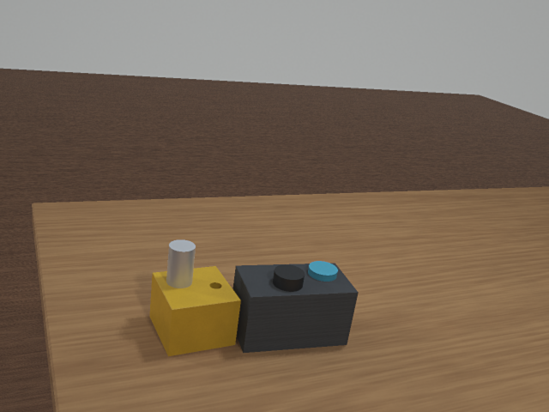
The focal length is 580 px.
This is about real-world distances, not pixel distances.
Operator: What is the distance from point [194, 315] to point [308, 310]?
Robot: 10.2 cm
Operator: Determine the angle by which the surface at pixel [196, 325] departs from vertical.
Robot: 0 deg
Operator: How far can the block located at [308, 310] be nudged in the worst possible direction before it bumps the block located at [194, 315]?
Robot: 0.4 cm
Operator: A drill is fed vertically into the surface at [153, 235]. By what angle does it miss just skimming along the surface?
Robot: 90 deg
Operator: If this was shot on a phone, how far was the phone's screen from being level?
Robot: 68 deg
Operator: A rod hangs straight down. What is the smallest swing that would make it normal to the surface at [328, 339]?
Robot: 90 deg
